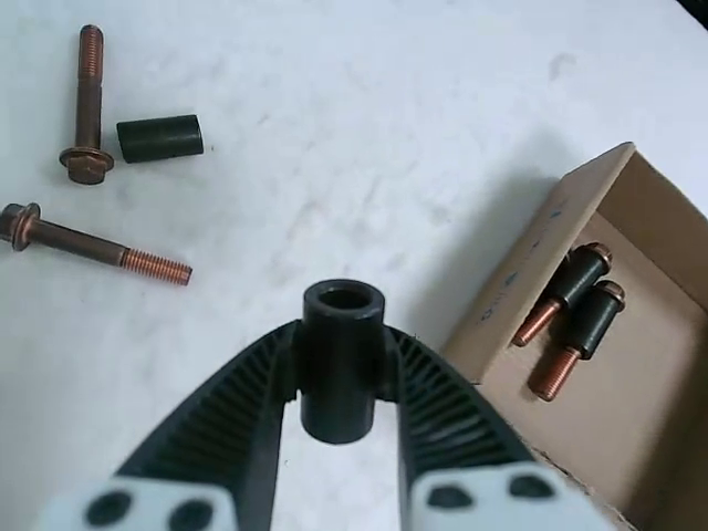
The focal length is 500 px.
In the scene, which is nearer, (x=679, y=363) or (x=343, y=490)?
(x=343, y=490)

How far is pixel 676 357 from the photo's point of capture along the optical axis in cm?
28.1

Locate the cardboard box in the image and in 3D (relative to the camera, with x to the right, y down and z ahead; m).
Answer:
(520, 290), at (0.069, 0.011, 0.221)

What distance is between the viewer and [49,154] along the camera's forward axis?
223 millimetres

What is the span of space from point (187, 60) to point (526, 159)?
18.9 centimetres

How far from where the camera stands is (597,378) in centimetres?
26.6

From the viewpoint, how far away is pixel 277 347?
0.119 meters

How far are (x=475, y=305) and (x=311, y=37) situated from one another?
0.549 feet

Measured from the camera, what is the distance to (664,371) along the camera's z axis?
0.277 m

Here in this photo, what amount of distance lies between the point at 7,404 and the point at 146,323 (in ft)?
0.193

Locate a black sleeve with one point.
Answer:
(344,366)

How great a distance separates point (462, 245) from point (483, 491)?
0.199 metres

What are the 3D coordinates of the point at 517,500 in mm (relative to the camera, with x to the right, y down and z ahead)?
(22, 35, 74)

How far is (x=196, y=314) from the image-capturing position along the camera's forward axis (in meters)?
0.224

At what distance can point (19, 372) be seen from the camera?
200mm

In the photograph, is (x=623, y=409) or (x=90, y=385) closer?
(x=90, y=385)

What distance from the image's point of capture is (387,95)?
274mm

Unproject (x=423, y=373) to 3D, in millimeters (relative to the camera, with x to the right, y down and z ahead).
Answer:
(13, 23, 108)

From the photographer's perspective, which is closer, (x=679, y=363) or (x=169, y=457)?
(x=169, y=457)
